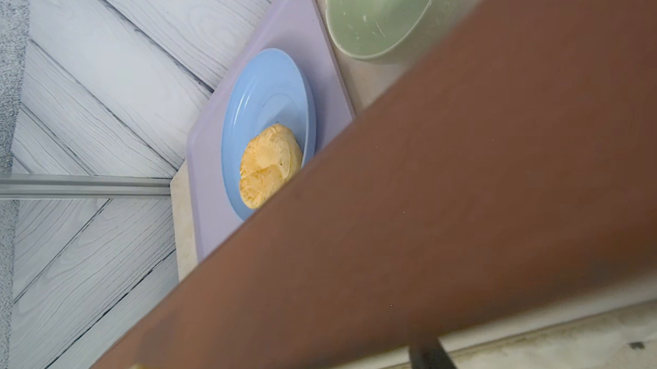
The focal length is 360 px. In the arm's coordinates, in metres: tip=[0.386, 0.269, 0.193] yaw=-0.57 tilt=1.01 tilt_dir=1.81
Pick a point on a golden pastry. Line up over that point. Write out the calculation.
Golden pastry: pixel (272, 156)
Where the gripper would land: (561, 262)
Error right in the picture: about -0.244 m
Error up in the picture: about 0.071 m
Picture right, in the arm's axes = (cos(yaw), sin(yaw)) = (cos(-0.57), sin(-0.57)) = (0.842, -0.540)
Picture up, in the arm's axes = (-sin(yaw), cos(yaw)) = (0.540, 0.842)
Move = error right * picture right + error up * picture up = -0.244 * (0.842, -0.540) + 0.071 * (0.540, 0.842) = (-0.167, 0.192) m
Target = tip + move = (0.386, 0.269) + (-0.167, 0.192) = (0.219, 0.461) m
Length of the move = sqrt((-0.167)^2 + 0.192^2) = 0.254 m
Lined up already (within 0.02 m)? 0.254 >= 0.02, so no
